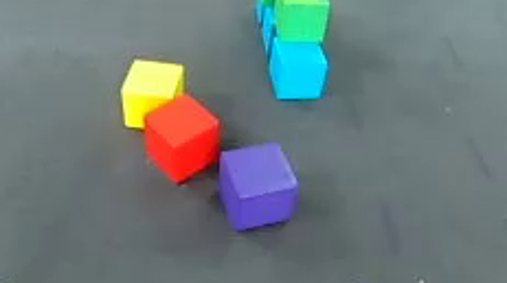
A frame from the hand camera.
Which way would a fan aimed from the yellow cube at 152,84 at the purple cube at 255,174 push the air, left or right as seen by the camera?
Right.
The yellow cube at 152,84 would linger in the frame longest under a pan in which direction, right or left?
Left.
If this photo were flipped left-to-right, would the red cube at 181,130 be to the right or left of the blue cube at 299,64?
Right.
